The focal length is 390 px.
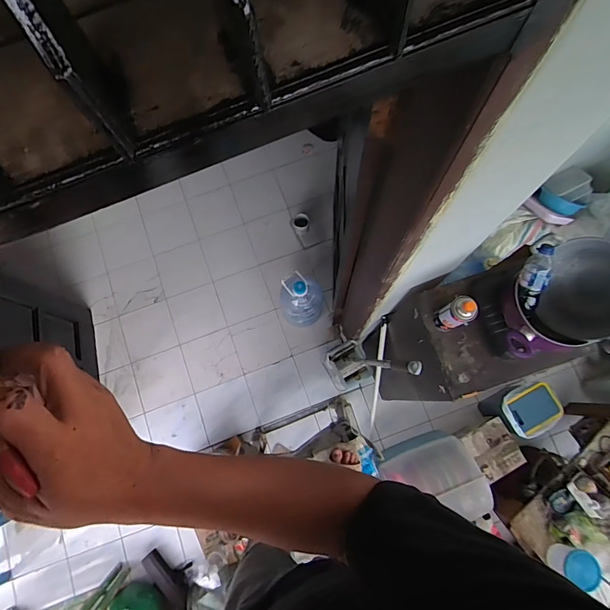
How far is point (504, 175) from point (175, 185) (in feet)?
6.468

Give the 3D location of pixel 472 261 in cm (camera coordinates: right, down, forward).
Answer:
(83.8, -21.6, 196.9)

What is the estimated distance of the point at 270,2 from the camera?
298 millimetres

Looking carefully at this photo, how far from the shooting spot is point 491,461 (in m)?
2.180

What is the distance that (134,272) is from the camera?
7.574ft

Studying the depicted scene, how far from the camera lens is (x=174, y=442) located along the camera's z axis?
84.89 inches

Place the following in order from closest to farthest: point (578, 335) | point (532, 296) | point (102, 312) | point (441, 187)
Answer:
point (441, 187), point (532, 296), point (578, 335), point (102, 312)

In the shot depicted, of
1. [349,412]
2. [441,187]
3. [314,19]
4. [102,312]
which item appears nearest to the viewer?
[314,19]

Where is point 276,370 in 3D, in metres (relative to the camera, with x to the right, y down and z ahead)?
(-0.158, 0.368, 2.197)

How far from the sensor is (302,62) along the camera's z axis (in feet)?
0.940

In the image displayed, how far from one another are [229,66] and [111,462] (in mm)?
286

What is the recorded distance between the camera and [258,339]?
223.0 cm

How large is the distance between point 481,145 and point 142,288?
2.154 meters

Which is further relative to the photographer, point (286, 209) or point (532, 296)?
point (286, 209)

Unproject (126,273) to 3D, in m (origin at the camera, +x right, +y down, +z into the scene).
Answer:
(-1.046, -0.187, 2.306)

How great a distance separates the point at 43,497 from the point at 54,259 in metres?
2.474

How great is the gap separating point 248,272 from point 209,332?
1.358 ft

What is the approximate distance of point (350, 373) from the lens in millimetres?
1902

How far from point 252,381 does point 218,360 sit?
0.226m

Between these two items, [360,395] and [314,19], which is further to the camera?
[360,395]

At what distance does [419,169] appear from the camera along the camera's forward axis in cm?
58.4

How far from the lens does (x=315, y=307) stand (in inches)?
81.86

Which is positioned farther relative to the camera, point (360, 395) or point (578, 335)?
point (360, 395)
